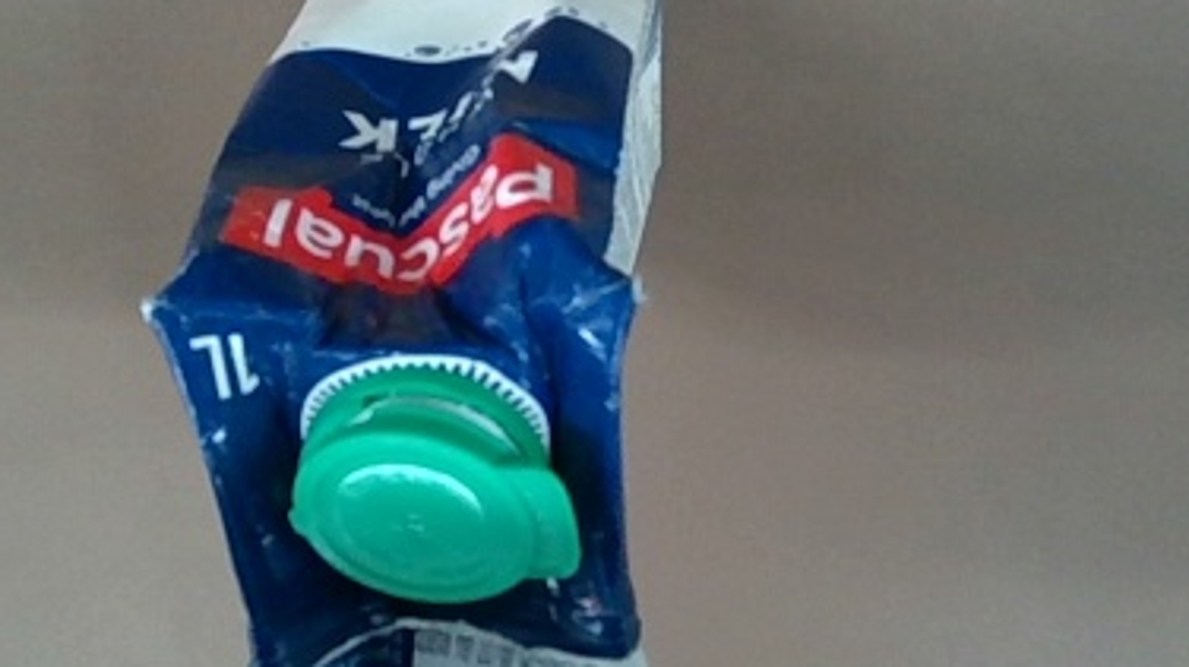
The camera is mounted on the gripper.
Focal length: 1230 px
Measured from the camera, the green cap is 5.5 inches away.
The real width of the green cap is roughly 1.2 inches.
